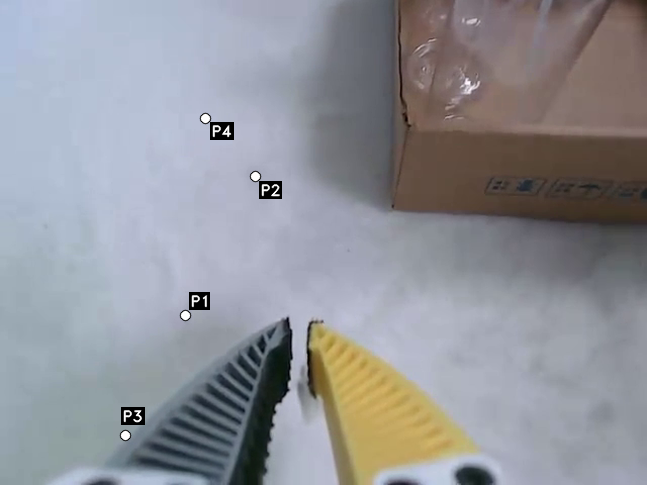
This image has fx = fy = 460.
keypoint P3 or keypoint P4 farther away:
Keypoint P4.
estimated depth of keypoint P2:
19cm.
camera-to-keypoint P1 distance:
17cm.
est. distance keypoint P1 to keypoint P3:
4cm.
